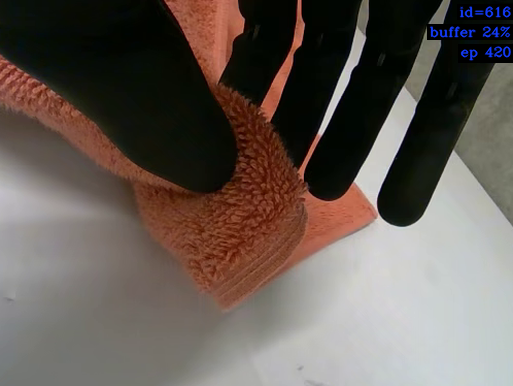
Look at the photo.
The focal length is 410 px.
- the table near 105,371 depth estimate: 12.8 cm
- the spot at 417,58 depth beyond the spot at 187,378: 51.5 cm
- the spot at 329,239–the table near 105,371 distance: 15.0 cm
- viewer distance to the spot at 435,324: 25.8 cm
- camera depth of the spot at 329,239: 24.4 cm
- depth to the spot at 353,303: 21.9 cm
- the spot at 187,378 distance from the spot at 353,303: 11.0 cm
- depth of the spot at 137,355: 13.7 cm
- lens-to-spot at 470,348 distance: 26.9 cm
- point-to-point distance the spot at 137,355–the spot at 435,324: 20.2 cm
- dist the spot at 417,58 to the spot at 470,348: 51.9 cm
